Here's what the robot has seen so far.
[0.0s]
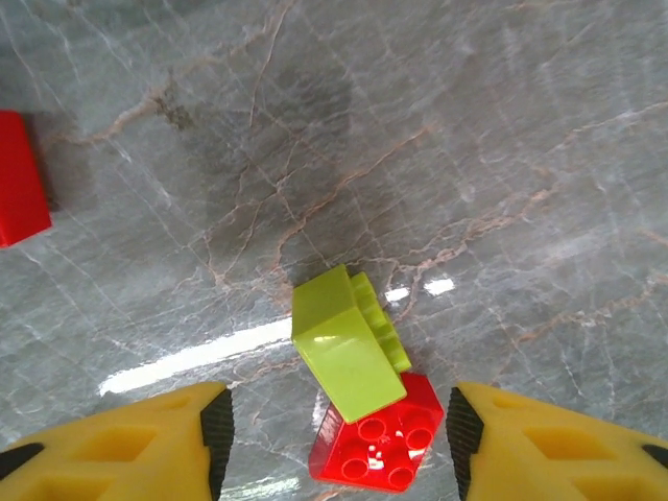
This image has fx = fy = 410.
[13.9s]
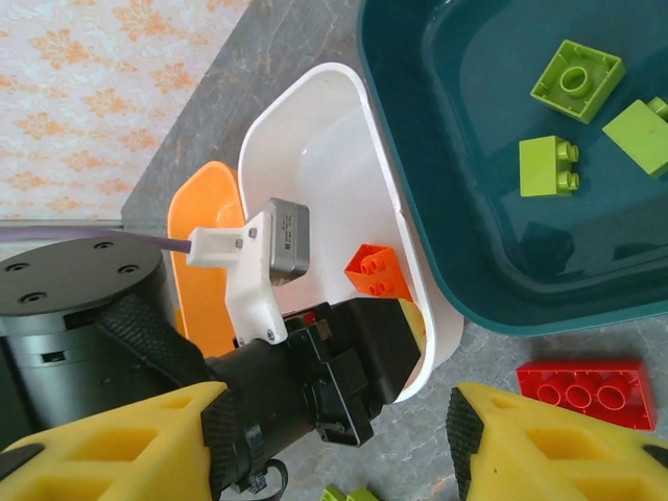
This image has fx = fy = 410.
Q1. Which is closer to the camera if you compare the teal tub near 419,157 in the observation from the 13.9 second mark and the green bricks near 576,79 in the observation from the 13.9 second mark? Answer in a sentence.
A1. Of the teal tub near 419,157 in the observation from the 13.9 second mark and the green bricks near 576,79 in the observation from the 13.9 second mark, the shallower in depth is the green bricks.

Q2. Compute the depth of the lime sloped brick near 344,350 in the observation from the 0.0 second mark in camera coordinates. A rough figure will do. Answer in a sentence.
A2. The camera depth at the lime sloped brick near 344,350 in the observation from the 0.0 second mark is 11 cm.

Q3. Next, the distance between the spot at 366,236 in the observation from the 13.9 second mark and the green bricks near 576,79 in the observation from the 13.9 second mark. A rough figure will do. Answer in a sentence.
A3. Between the spot at 366,236 in the observation from the 13.9 second mark and the green bricks near 576,79 in the observation from the 13.9 second mark, the distance is 19 cm.

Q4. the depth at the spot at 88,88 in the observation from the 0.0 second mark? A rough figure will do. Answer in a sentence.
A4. The spot at 88,88 in the observation from the 0.0 second mark is at a depth of 11 cm.

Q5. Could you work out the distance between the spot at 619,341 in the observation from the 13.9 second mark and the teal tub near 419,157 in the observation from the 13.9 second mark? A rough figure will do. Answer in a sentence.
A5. As the crow flies, the spot at 619,341 in the observation from the 13.9 second mark to the teal tub near 419,157 in the observation from the 13.9 second mark is 16 cm.

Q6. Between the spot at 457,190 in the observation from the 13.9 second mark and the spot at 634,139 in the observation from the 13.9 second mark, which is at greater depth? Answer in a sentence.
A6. Checking the spot at 457,190 in the observation from the 13.9 second mark against the spot at 634,139 in the observation from the 13.9 second mark, the farther from the camera turns out to be the spot at 457,190 in the observation from the 13.9 second mark.

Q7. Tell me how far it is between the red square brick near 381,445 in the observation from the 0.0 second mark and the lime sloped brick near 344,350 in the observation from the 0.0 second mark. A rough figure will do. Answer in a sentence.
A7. The Euclidean distance from the red square brick near 381,445 in the observation from the 0.0 second mark to the lime sloped brick near 344,350 in the observation from the 0.0 second mark measures 5 cm.

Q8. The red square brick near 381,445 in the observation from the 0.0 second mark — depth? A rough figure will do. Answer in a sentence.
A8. The red square brick near 381,445 in the observation from the 0.0 second mark appears at a camera distance of 13 cm.

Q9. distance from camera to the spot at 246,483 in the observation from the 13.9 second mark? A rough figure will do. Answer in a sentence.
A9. The depth of the spot at 246,483 in the observation from the 13.9 second mark is 18 cm.

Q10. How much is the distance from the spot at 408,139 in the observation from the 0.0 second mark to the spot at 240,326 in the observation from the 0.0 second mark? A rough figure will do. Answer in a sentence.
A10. The segment joining the spot at 408,139 in the observation from the 0.0 second mark and the spot at 240,326 in the observation from the 0.0 second mark has a length of 8 cm.

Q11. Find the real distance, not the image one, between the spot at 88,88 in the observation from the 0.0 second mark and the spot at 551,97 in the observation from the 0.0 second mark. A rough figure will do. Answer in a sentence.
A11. Taking depth into account, the spot at 88,88 in the observation from the 0.0 second mark and the spot at 551,97 in the observation from the 0.0 second mark are 13 cm apart.

